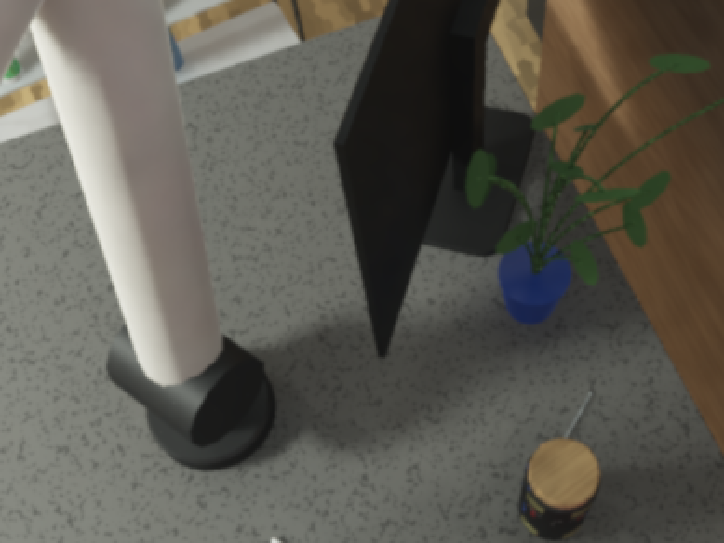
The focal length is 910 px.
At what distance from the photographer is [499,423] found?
3.328 feet

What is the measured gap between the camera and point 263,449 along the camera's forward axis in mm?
1028

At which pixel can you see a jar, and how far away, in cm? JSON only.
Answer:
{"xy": [559, 488], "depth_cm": 83.1}

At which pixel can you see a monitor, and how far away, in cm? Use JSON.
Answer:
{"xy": [438, 71], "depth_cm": 91.9}

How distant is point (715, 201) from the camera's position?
1.106 meters

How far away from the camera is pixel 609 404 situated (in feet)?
3.320

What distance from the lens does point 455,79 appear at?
3.224 feet

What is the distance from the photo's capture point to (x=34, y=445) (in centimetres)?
105.9
